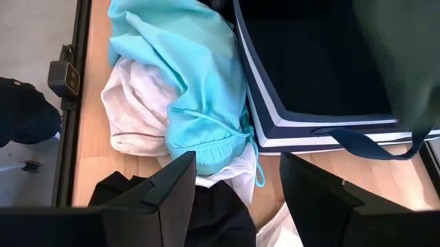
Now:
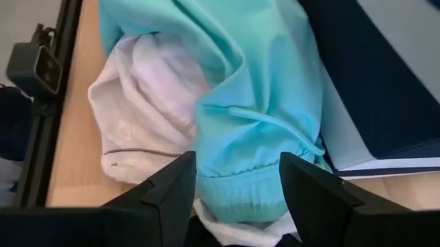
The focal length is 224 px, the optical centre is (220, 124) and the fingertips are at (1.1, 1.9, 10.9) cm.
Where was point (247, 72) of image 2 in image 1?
[193, 91]
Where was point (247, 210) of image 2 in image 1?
[198, 168]
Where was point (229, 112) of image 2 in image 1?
[184, 112]
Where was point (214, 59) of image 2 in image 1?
[174, 84]
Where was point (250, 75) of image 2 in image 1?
[195, 93]
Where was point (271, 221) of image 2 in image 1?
[212, 174]
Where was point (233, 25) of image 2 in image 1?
[185, 66]
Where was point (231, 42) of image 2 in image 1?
[183, 76]
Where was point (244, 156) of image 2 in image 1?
[195, 136]
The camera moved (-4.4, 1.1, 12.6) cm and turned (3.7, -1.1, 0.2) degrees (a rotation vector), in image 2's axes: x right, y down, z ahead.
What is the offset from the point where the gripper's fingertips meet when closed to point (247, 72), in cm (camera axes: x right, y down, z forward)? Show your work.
Same point in image 1: (193, 91)
Lens distortion: small
Without the rotation = (193, 91) rotated by (-3.7, 1.1, -0.2) degrees = (197, 106)
Shift in x = 197 - 247 = -50 px
Pixels from centre = 197 - 220 = -23 px
Depth = (focal length * move right - pixels from centre * move ahead) / shift = (224 * (-4.4) - (-23) * 12.6) / (-50) = (-985.6 - (-289.8)) / (-50) = -695.8 / (-50) = 13.9 cm
Right of the camera = (x - centre x) * depth / focal length = (247 - 220) * 13.9 / 224 = 1.7 cm
Down from the camera = (y - centre y) * depth / focal length = (72 - 124) * 13.9 / 224 = -3.2 cm
From the fingertips = (right, down, depth) - fingertips = (1.7, -3.2, 13.9) - (1.1, 1.9, 10.9) = (0.6, -5.1, 3.0) cm
If I closed now, would that point be between the fingertips? no
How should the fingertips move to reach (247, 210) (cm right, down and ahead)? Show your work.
Same point in image 1: (198, 168)
Lens distortion: small
Without the rotation = (198, 168) rotated by (-3.7, 1.1, -0.2) degrees = (202, 183)
Shift in x = 202 - 247 = -45 px
Pixels from centre = 202 - 220 = -18 px
Depth = (focal length * move right - pixels from centre * move ahead) / shift = (224 * (-4.4) - (-18) * 12.6) / (-45) = (-985.6 - (-226.8)) / (-45) = -758.8 / (-45) = 16.9 cm
Right of the camera = (x - centre x) * depth / focal length = (247 - 220) * 16.9 / 224 = 2.0 cm
Down from the camera = (y - centre y) * depth / focal length = (210 - 124) * 16.9 / 224 = 6.5 cm
From the fingertips = (right, down, depth) - fingertips = (2.0, 6.5, 16.9) - (1.1, 1.9, 10.9) = (0.9, 4.6, 6.0) cm
If I closed now, would that point be between the fingertips? no
